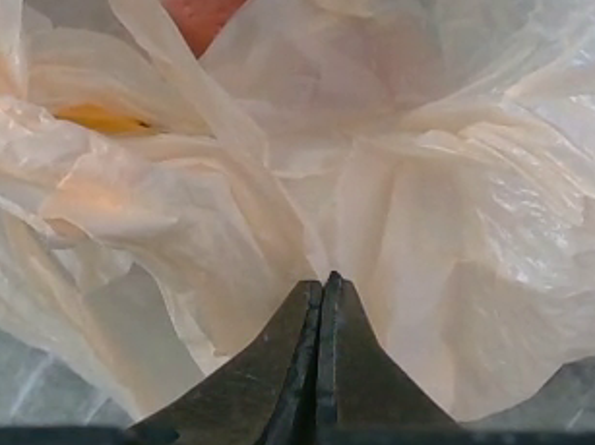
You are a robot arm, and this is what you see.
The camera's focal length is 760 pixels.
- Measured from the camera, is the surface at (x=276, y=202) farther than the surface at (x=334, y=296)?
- yes
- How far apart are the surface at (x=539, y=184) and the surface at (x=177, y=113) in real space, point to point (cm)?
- ~7.8 centimetres
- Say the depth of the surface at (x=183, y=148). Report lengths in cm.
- ~15.1 centimetres
